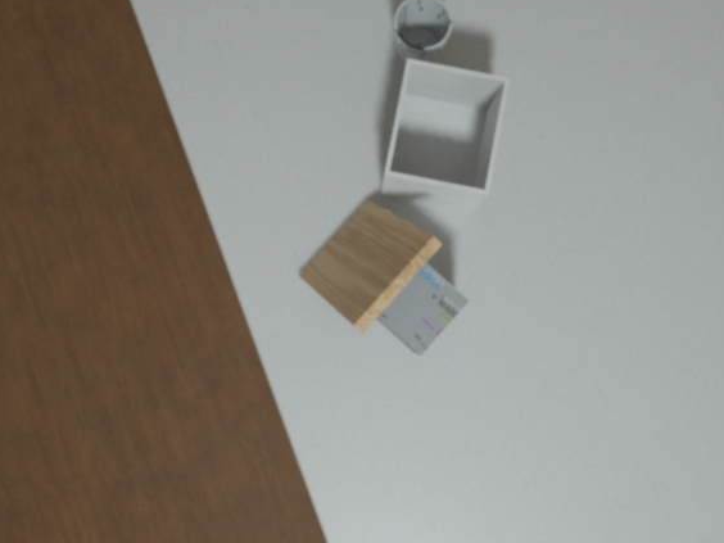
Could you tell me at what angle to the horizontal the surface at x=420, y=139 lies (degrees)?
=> 0
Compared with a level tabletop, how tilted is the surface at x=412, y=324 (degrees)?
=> 0
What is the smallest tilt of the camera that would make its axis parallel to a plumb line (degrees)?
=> 4
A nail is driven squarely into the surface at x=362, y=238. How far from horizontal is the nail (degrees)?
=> 34
